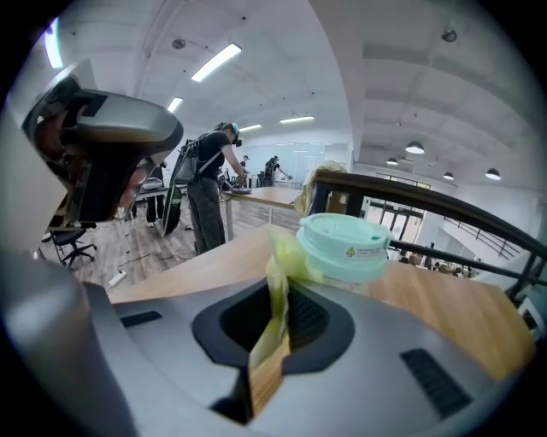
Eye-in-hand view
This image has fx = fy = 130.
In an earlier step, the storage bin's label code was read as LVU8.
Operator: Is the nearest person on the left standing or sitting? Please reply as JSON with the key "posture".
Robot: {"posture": "standing"}
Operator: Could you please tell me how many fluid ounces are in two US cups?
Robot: Two US cups equal 16 US fluid ounces.
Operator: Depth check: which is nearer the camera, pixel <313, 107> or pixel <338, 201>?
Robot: pixel <338, 201>
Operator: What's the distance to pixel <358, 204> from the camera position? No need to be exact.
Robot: 47 centimetres
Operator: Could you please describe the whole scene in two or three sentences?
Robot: A grey gripper is in the foreground with a soft yellow-green item at its jaws, next to a round pale teal object on a wooden surface. Behind it is a large, bright room with white walls, ceiling lights and a wood-look floor. Several people can be seen in the background, including one in dark clothes wearing a backpack and headgear.
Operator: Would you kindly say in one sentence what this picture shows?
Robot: It shows a fisheye view from a gripper over a wooden surface in a spacious indoor workspace with people at work.
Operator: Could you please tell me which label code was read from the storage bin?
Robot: The code was LVU8.
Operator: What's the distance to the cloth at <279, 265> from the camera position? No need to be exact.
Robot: 10 centimetres
